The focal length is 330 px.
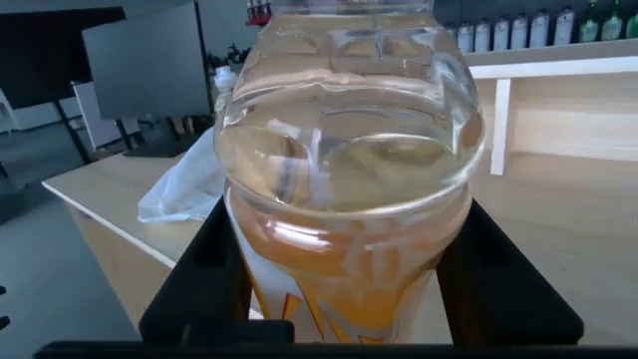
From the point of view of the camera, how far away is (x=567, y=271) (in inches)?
13.61

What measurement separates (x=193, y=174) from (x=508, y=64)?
0.605 m

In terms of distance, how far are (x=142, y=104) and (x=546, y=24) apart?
189.0 centimetres

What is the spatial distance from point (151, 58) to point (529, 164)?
3.477 feet

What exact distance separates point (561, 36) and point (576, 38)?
0.231ft

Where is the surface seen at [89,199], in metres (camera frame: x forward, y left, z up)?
(0.756, 0.535, -0.047)

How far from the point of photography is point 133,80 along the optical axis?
1099 millimetres

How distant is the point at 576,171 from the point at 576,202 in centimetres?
9.6

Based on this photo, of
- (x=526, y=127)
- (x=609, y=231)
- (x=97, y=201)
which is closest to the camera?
(x=609, y=231)

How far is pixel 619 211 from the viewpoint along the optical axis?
0.411 m

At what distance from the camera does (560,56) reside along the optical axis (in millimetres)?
464

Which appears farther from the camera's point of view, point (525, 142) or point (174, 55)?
point (174, 55)

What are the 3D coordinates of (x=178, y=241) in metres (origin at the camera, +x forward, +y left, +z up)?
(0.535, 0.230, -0.102)

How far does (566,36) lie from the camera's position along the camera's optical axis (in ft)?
5.210

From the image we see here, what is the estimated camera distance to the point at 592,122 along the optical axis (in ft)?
1.685

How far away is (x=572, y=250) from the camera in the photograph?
0.369m

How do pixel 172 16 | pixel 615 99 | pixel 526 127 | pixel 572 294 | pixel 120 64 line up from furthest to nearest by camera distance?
pixel 120 64
pixel 172 16
pixel 526 127
pixel 615 99
pixel 572 294

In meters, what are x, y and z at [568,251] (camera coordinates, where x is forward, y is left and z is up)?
(0.369, -0.283, -0.082)

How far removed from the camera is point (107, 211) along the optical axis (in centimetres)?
67.2

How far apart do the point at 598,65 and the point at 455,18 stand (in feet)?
5.725

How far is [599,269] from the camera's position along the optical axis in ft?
1.115

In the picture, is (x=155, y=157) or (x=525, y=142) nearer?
(x=525, y=142)
